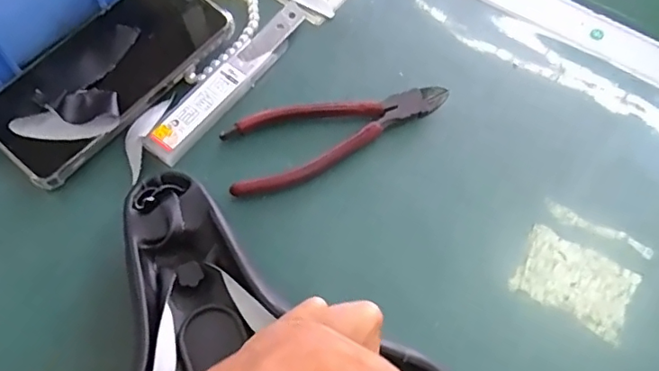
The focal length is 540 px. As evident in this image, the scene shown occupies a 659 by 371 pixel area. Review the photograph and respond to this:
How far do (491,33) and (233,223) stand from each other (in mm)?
240

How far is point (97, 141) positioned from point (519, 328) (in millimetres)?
280

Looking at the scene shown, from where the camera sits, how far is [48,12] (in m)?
0.353

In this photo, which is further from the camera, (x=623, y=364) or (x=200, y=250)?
(x=623, y=364)

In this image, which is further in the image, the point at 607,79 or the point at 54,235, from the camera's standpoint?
the point at 607,79

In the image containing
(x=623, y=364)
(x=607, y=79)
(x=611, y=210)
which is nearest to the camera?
(x=623, y=364)

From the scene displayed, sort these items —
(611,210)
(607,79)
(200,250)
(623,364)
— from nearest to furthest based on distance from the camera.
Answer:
(200,250), (623,364), (611,210), (607,79)

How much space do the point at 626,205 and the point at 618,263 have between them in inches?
1.67

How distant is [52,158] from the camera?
32.7 centimetres

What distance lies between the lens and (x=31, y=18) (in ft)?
1.133

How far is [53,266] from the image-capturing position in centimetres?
31.7

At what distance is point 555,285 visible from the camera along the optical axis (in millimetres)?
335

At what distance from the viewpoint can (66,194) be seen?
33.5 centimetres

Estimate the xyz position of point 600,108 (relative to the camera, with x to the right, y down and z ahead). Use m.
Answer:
(0.193, -0.055, 0.391)

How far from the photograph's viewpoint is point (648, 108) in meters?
0.396

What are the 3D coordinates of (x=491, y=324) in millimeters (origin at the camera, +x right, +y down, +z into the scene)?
(97, 83, 326)

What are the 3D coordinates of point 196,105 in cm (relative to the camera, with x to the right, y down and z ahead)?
(-8.7, -5.2, 35.2)

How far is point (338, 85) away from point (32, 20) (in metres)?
0.204

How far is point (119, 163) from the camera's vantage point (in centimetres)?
34.3

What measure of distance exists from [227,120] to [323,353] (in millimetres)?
218

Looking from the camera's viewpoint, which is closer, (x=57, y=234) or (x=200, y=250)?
(x=200, y=250)

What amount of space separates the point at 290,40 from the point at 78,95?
0.148 meters

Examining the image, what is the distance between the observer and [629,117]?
0.390 metres
